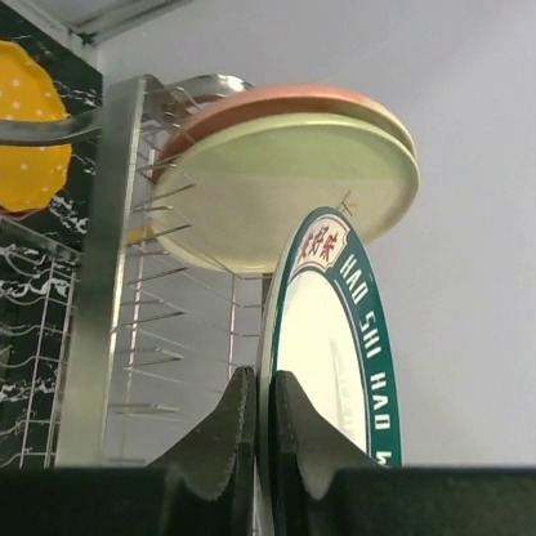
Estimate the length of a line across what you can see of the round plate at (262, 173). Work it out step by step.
Physical size ≈ 19.4 cm
Edges: (155, 229), (408, 151)
Size in the image = √((408 − 155)² + (229 − 151)²) = 265 px
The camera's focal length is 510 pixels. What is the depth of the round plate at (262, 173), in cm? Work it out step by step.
Depth = focal length × physical size / size in the image = 510 × 19.4 / 265 = 37.3 cm
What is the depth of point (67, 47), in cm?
79.1
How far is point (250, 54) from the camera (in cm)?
71.6
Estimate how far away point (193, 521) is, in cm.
4.0
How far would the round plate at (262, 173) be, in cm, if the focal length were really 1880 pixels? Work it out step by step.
Depth = focal length × physical size / size in the image = 1880 × 19.4 / 265 = 137.6 cm
